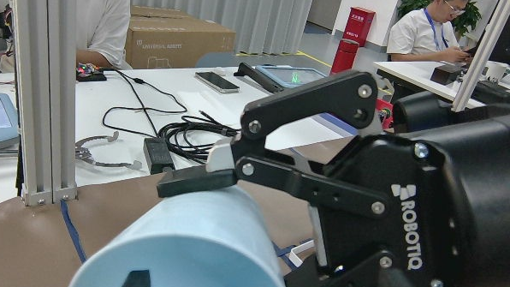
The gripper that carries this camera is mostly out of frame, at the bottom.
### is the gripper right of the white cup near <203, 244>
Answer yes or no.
yes

